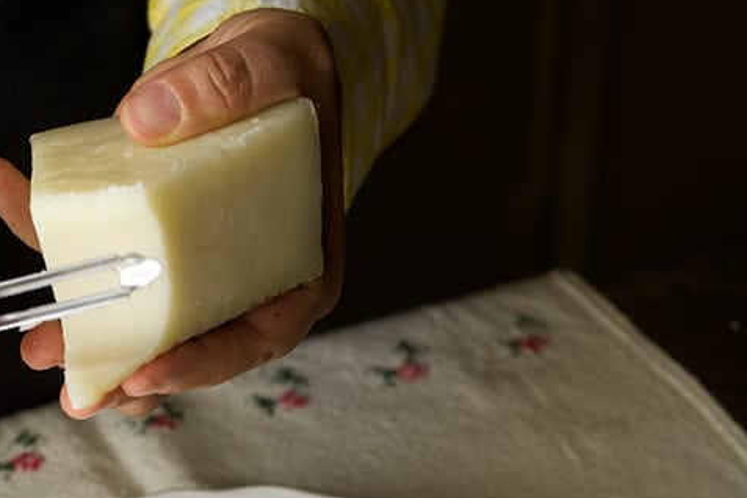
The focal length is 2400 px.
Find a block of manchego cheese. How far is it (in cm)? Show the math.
Pixel: (180, 224)
Edges: (58, 293), (318, 155)
Span in the image = sqrt((318 - 58)^2 + (293 - 155)^2) = 294 px
Physical span ≈ 9.8 cm
Depth = focal length * physical span / span in the image = 2400 * 9.8 / 294 = 80.0 cm
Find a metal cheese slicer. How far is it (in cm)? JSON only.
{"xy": [5, 292], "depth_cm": 73.9}
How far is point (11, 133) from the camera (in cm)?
106.3
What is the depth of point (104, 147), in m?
0.797
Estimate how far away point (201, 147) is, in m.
0.788
